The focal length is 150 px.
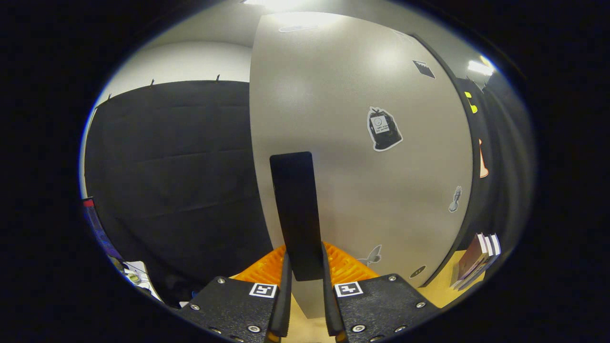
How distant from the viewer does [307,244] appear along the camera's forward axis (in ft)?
0.410

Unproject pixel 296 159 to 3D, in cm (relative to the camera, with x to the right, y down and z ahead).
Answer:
(-1.0, -1.3, 11.9)

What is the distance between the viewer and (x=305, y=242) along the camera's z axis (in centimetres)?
12.5

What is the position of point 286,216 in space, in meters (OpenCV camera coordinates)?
(-0.019, 0.040, 0.122)

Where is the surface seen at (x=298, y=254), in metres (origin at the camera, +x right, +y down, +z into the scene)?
(-0.010, 0.086, 0.125)

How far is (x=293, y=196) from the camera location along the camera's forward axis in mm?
121

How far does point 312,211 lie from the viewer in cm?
12.3

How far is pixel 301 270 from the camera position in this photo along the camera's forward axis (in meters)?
0.125

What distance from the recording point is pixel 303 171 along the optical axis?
0.120 metres

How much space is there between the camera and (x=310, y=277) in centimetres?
12.5

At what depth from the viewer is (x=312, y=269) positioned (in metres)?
0.126

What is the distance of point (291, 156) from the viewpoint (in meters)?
0.119
